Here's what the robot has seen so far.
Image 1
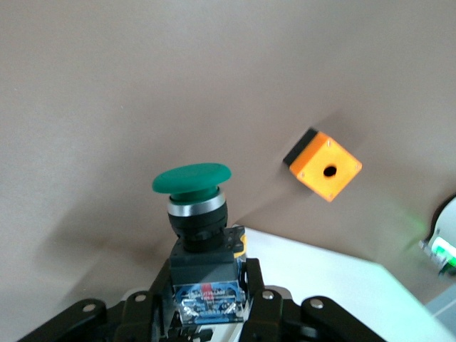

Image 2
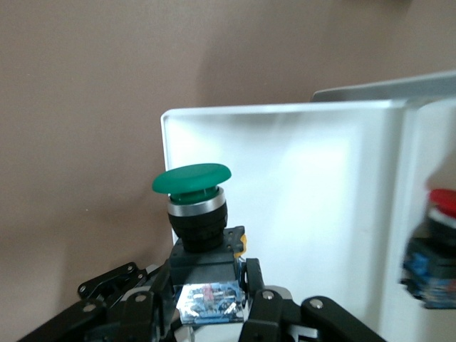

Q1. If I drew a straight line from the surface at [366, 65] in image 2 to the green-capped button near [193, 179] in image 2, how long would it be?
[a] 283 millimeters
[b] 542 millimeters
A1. [a] 283 millimeters

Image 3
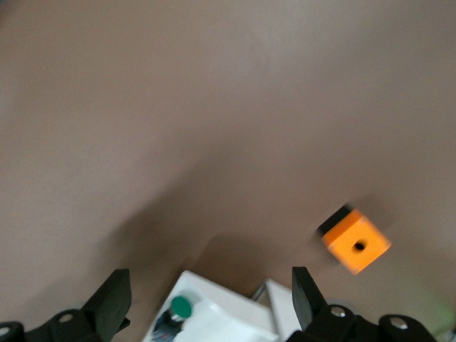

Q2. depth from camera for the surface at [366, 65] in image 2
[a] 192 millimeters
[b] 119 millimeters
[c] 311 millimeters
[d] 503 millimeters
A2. [c] 311 millimeters

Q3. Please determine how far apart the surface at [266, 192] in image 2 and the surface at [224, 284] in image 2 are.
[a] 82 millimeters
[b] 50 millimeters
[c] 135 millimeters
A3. [c] 135 millimeters

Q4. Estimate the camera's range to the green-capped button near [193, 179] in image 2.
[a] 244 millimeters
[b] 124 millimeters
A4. [b] 124 millimeters

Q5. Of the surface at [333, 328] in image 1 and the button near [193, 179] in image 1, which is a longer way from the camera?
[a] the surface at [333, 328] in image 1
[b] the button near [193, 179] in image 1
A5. [b] the button near [193, 179] in image 1

